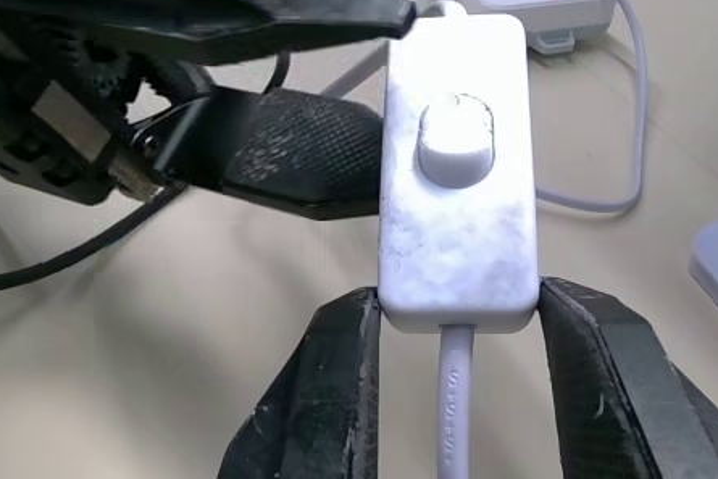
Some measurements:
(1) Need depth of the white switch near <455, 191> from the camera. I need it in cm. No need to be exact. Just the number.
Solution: 10
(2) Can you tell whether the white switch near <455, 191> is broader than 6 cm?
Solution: No.
